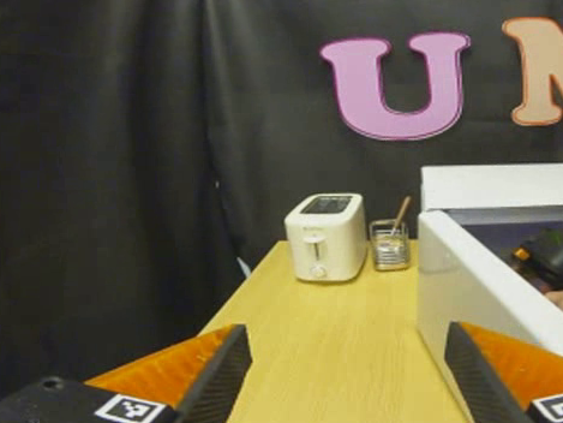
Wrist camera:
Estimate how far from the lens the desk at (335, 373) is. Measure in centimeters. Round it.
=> The desk at (335, 373) has a depth from the camera of 49 centimeters.
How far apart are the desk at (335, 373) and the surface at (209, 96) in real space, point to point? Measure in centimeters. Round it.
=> The surface at (209, 96) lies at a distance from the desk at (335, 373) of about 75 centimeters.
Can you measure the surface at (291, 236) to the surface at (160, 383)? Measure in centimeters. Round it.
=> As the crow flies, the surface at (291, 236) to the surface at (160, 383) is 61 centimeters.
